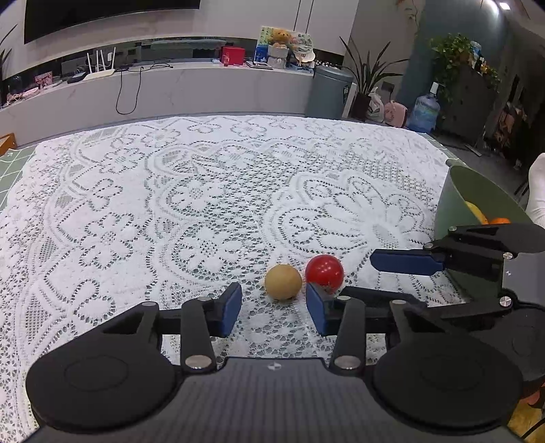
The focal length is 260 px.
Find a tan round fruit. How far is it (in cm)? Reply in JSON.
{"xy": [282, 280], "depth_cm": 17.3}
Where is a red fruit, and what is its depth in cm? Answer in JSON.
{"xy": [324, 270], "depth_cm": 18.3}
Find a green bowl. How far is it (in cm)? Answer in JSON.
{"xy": [464, 183], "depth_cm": 27.0}
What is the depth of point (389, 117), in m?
1.985
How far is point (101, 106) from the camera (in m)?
1.138
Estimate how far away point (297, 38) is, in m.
1.463
